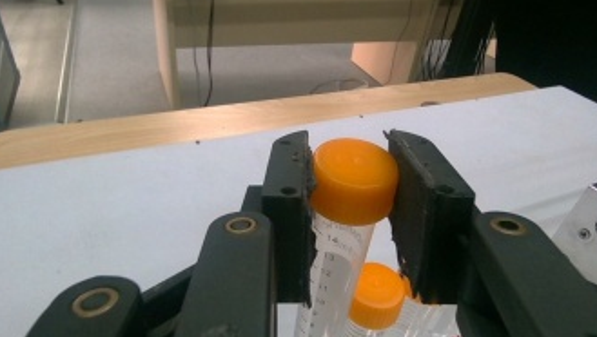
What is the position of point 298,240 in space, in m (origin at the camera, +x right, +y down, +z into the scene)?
(0.000, 0.015, 0.081)

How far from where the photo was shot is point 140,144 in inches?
16.56

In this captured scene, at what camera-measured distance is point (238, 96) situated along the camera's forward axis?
1909 millimetres

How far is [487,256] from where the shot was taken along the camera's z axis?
66mm

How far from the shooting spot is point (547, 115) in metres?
0.539

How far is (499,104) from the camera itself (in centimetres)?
55.2

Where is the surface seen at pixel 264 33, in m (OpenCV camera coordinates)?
(-0.137, -0.541, 1.560)

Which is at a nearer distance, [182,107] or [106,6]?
[182,107]

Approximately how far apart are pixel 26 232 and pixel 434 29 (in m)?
1.858

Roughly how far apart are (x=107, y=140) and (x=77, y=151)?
0.105 feet

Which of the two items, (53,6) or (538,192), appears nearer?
(538,192)

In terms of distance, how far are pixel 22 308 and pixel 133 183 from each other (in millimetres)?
125

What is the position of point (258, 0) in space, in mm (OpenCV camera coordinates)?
(-151, -639, 1478)

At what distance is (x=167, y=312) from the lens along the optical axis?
0.229ft

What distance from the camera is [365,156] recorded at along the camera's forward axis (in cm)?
10.8

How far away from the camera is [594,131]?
1.685ft

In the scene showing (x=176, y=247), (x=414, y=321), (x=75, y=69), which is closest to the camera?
(x=414, y=321)

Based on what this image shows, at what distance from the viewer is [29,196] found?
317mm

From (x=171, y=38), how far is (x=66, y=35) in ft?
4.404

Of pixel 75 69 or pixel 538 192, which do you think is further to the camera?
pixel 75 69

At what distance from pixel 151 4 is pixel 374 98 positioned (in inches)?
118.97

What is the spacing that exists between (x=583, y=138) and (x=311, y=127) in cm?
35.6

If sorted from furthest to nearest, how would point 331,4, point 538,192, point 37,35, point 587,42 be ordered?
point 37,35
point 331,4
point 587,42
point 538,192
